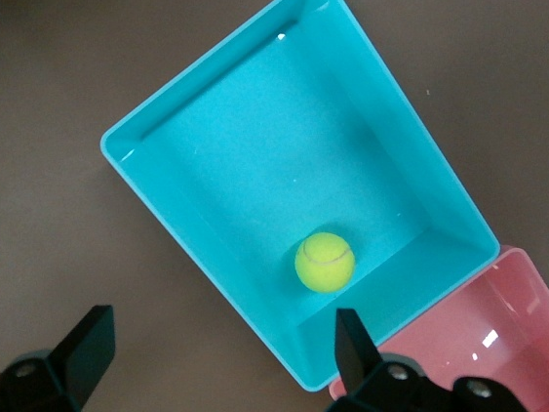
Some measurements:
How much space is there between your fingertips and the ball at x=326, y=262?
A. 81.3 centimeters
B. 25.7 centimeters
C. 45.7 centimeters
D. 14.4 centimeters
B
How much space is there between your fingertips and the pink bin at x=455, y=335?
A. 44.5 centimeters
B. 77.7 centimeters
A
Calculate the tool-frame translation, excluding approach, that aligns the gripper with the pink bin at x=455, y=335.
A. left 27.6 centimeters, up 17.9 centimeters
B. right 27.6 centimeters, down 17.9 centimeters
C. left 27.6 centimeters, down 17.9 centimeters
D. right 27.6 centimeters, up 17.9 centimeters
B
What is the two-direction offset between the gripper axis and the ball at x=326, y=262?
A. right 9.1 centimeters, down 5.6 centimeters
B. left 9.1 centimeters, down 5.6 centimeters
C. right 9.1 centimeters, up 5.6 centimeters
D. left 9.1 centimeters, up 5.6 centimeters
A
